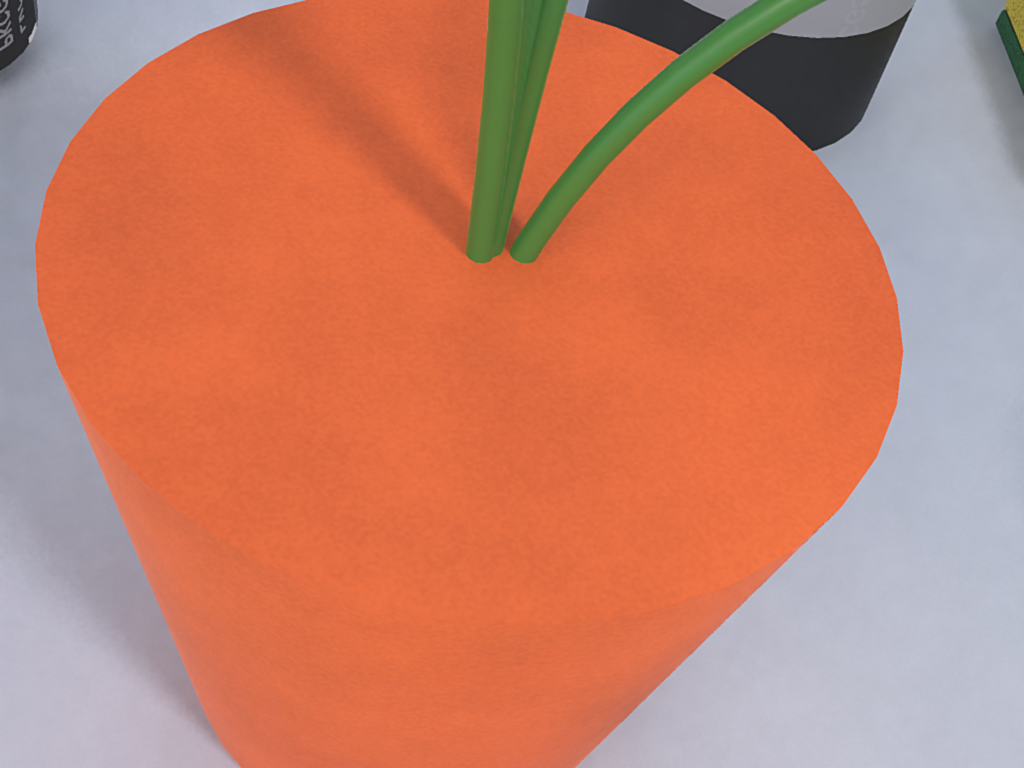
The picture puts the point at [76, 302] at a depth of 0.171 m.
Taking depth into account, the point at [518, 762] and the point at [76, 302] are 0.093 m apart.
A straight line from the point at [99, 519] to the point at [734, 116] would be 0.148 m long.
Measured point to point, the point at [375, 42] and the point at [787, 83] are 0.179 m apart.
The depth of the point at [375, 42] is 0.214 m.
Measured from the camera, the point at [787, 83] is 0.364 m away.
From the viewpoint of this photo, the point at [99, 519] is 0.274 m away.
